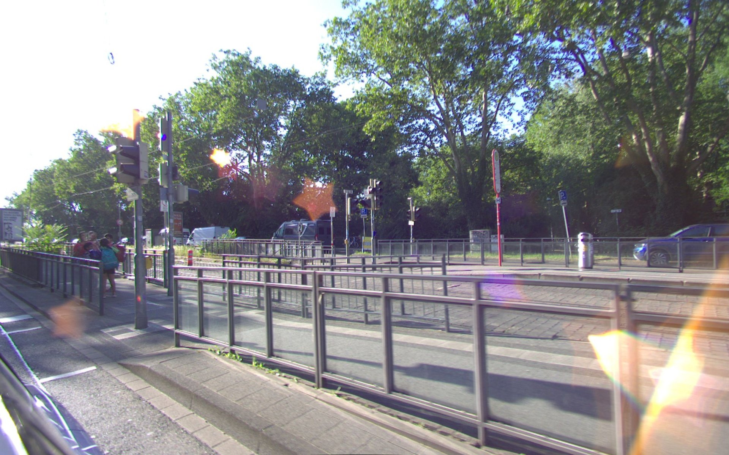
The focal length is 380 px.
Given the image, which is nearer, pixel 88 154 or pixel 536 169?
pixel 536 169

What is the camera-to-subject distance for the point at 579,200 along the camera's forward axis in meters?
45.8

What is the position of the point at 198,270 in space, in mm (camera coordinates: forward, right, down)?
(18439, -7823, 2110)

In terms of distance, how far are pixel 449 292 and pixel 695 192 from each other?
22477 millimetres

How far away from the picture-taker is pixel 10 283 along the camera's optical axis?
42.6 feet

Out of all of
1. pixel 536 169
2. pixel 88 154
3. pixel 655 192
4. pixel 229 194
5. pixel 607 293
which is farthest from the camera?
pixel 88 154

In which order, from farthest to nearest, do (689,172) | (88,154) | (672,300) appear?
(88,154) > (689,172) > (672,300)

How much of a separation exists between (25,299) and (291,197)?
33.1 meters

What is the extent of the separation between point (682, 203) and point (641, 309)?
17496 mm

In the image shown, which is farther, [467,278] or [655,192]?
[655,192]

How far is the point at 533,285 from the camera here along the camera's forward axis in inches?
406

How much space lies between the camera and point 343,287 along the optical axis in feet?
35.6

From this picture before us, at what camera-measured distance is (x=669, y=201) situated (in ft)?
65.4

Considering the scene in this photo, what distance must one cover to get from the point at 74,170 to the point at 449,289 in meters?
71.7

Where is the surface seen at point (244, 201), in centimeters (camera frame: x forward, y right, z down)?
(4772, -1436, -299)

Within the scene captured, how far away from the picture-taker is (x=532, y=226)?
2774cm

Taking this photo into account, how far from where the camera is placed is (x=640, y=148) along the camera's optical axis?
72.7 feet

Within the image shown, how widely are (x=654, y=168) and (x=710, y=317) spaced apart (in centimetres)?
1637

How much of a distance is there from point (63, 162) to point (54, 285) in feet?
216

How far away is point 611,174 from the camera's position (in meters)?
24.6

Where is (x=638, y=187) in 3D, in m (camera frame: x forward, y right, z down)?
(22.26, 16.40, -2.22)

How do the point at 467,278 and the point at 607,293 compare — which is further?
the point at 467,278

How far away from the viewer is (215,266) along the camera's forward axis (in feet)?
68.9
